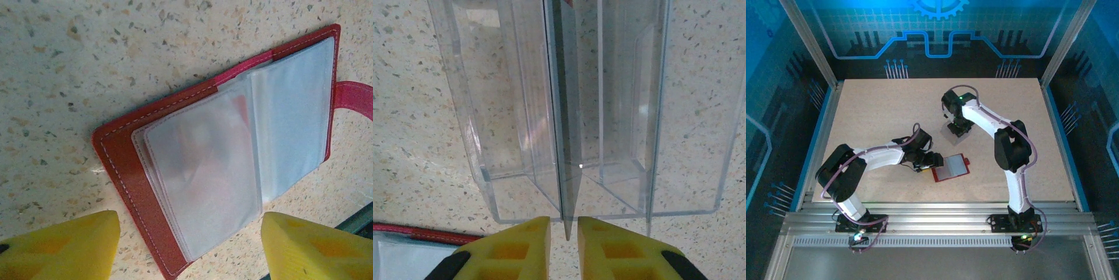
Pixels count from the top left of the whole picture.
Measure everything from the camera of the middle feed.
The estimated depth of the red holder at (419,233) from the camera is 150 mm.
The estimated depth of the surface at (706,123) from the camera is 157 mm.
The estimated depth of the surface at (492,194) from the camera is 152 mm.
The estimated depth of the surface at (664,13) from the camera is 126 mm.
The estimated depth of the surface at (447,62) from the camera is 118 mm.
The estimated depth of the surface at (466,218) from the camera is 156 mm.
